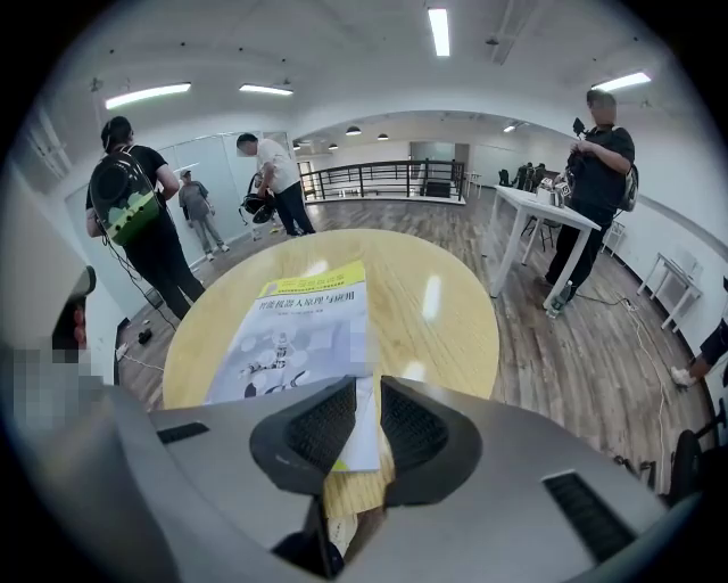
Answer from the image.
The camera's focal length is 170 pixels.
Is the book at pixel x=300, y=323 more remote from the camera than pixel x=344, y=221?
no
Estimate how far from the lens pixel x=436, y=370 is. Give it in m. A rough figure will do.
Pixel x=436, y=370 appears at a camera distance of 0.16 m.
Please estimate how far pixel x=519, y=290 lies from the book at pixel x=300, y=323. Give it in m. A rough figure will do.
The distance separating pixel x=519, y=290 and the book at pixel x=300, y=323 is roughly 1.70 m.
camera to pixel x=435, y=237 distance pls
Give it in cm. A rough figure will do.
Along the camera's viewing axis, pixel x=435, y=237 is 208 cm out.
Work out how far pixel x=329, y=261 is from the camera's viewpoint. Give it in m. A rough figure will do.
From the lens, pixel x=329, y=261 is about 0.36 m away.
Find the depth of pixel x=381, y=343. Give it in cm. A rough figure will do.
The range from the camera to pixel x=381, y=343 is 19 cm.
